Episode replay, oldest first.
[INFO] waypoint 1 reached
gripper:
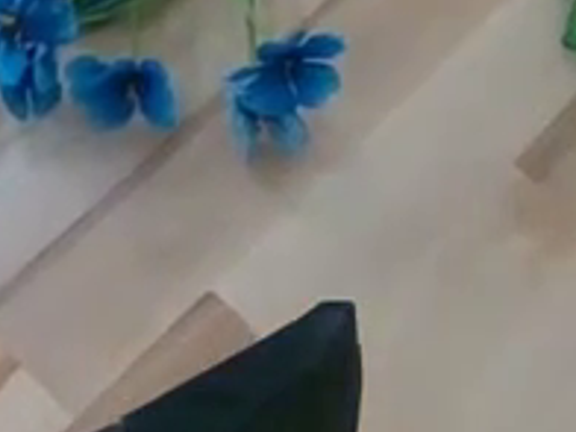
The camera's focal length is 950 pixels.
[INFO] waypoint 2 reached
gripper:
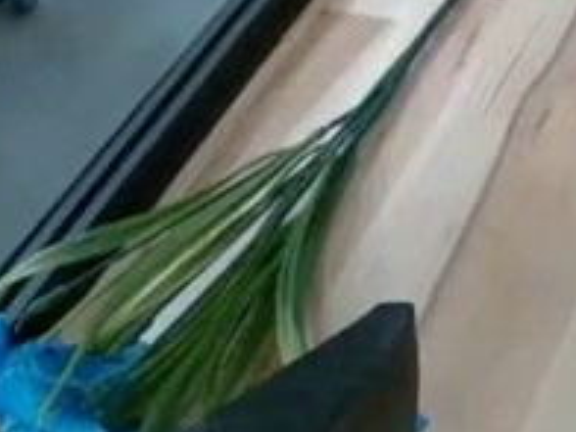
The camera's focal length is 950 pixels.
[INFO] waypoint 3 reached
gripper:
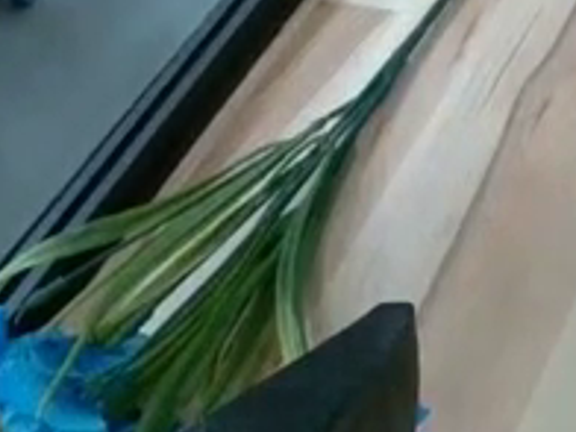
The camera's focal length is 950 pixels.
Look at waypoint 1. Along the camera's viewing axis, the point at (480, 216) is 31.1 centimetres out.
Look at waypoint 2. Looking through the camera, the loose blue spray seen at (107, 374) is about 32.2 centimetres away.
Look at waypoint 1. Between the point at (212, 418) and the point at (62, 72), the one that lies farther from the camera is the point at (62, 72).
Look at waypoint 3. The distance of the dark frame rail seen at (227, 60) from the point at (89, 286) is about 12.3 centimetres.
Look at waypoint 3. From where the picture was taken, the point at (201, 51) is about 42.7 centimetres away.
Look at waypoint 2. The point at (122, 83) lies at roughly 206.7 centimetres from the camera.
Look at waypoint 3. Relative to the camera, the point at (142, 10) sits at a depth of 216.5 centimetres.
